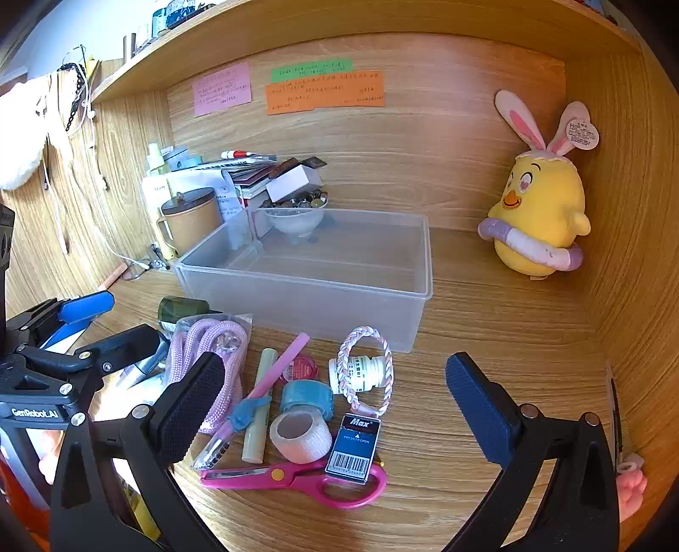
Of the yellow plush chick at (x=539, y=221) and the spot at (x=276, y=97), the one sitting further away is the spot at (x=276, y=97).
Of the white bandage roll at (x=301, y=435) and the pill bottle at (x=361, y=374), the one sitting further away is the pill bottle.
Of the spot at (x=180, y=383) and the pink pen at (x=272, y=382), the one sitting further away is the pink pen at (x=272, y=382).
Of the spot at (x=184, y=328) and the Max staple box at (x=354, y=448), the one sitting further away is the spot at (x=184, y=328).
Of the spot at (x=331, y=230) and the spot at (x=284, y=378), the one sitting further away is the spot at (x=331, y=230).
